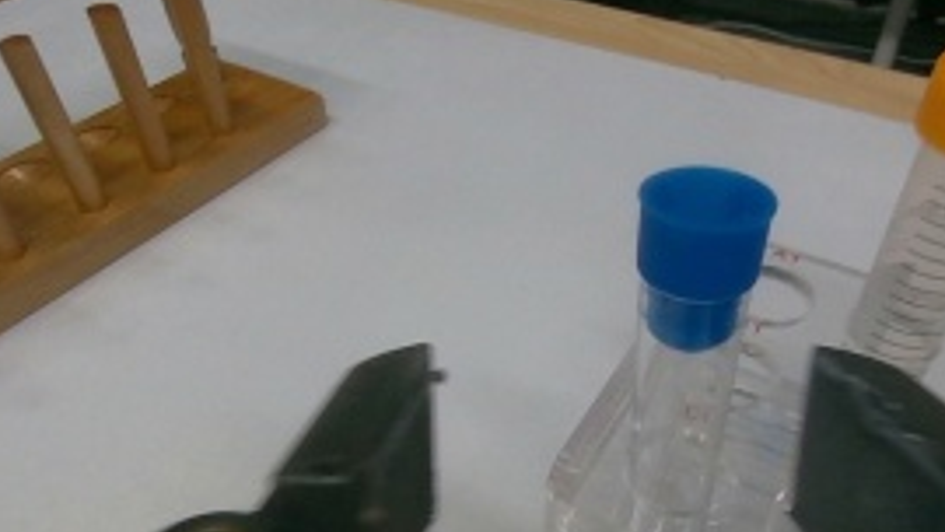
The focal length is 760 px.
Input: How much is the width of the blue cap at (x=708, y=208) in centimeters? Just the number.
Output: 1.5
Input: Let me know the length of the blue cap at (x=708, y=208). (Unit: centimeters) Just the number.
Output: 2.3
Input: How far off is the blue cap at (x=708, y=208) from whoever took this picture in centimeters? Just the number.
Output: 9.1
